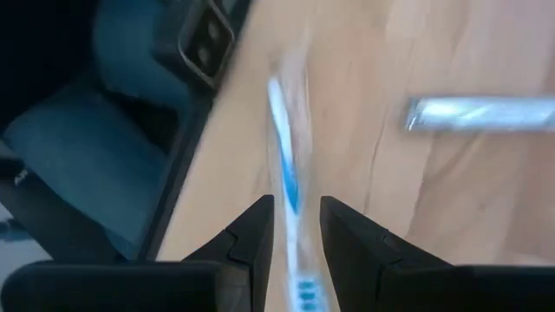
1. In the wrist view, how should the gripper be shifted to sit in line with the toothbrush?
right by 0.6cm, down by 6.9cm
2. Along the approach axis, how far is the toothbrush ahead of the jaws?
3.1cm
